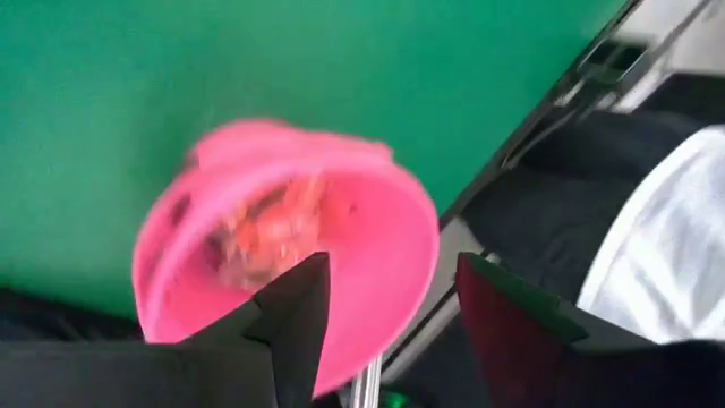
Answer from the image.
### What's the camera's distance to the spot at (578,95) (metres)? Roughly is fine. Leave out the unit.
0.38

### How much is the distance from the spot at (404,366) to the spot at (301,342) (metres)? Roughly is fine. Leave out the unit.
2.17

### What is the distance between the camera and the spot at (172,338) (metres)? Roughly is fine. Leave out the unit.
0.17

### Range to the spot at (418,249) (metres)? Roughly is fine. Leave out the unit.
0.21

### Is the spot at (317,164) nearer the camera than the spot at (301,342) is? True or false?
False.

